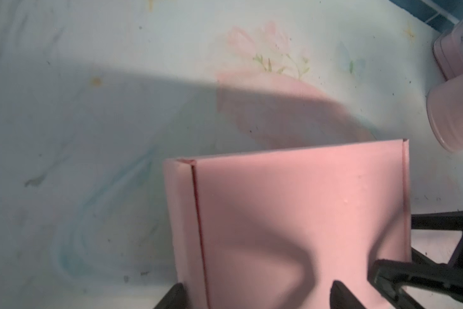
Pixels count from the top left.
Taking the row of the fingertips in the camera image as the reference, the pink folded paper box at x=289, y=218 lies above it.
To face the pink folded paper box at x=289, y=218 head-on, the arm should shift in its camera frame up.
